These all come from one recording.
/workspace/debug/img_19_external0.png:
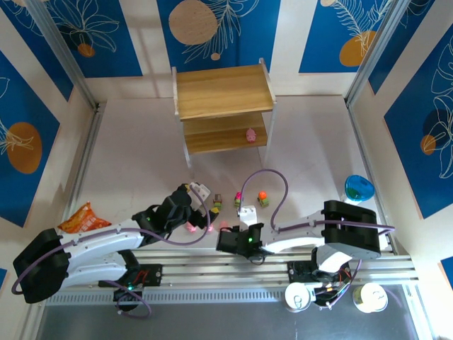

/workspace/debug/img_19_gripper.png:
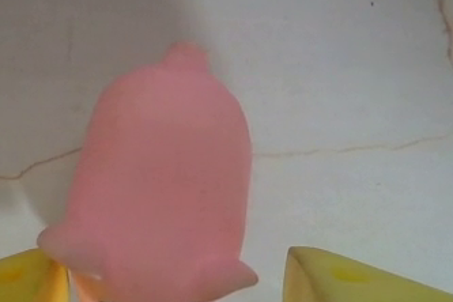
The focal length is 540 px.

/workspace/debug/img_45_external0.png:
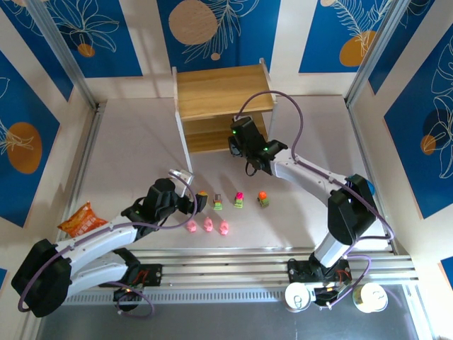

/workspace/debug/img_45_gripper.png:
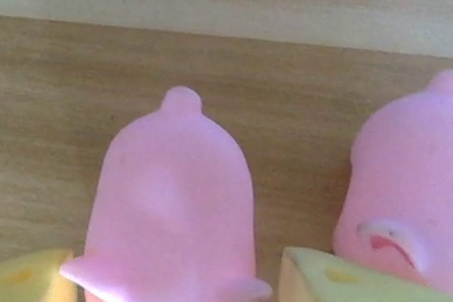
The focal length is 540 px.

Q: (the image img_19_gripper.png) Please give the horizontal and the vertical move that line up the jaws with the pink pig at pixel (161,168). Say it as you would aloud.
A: Left: zero centimetres; up: two centimetres.
